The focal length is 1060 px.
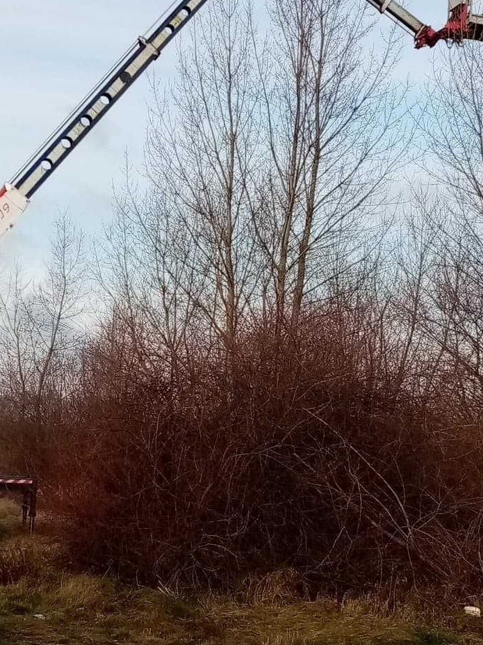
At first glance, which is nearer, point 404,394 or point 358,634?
point 358,634

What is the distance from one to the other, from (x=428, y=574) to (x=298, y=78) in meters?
9.98

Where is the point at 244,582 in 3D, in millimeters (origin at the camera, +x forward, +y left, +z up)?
(12811, -40, -3120)

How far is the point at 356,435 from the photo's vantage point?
13378 mm

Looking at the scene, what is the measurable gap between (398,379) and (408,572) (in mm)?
2559

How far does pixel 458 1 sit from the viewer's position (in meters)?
17.5

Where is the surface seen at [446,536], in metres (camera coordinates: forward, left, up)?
(12.69, -2.42, -2.53)

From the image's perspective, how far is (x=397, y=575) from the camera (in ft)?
41.4

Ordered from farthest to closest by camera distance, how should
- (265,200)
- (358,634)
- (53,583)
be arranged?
(265,200) > (53,583) > (358,634)

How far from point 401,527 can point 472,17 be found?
8.76 m

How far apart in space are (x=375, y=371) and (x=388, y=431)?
2.74 feet

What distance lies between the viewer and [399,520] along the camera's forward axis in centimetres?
1290

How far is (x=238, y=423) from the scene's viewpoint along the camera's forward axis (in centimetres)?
1335

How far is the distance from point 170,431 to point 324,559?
8.09ft

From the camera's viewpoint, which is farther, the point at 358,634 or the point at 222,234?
the point at 222,234

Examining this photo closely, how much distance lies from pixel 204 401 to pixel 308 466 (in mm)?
1596

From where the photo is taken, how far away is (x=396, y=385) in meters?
13.9

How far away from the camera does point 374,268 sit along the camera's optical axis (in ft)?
62.9

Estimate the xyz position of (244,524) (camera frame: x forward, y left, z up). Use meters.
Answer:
(12.94, -0.03, -2.44)

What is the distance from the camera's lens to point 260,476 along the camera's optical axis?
13.2 metres

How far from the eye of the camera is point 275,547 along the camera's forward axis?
13142 millimetres

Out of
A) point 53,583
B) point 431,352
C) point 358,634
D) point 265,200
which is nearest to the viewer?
point 358,634

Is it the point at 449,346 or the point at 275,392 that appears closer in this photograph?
the point at 275,392
